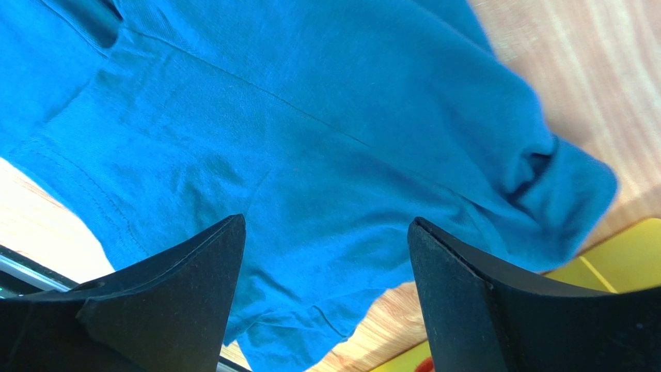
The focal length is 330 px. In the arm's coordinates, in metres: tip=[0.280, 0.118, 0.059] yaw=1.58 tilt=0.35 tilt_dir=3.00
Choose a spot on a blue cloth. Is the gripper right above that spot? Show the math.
Blue cloth: pixel (331, 118)
Going straight down, the gripper lands at: (321, 174)
Offset right in the picture ≈ 0.006 m
Offset up in the picture ≈ 0.032 m
Picture right, in the arm's axes = (cos(yaw), sin(yaw)) = (cos(1.58), sin(1.58)) = (-0.009, 1.000)
Picture up, in the arm's axes = (-sin(yaw), cos(yaw)) = (-1.000, -0.009)
Move = offset right · picture right + offset up · picture up = 0.006 · (-0.009, 1.000) + 0.032 · (-1.000, -0.009) = (-0.032, 0.006) m
Goal = tip + move = (0.280, 0.118) + (-0.032, 0.006) = (0.248, 0.124) m
Length of the move = √((-0.032)² + 0.006²) = 0.033 m
Lined up (within 0.02 m)? 0.033 ≥ 0.02, so no
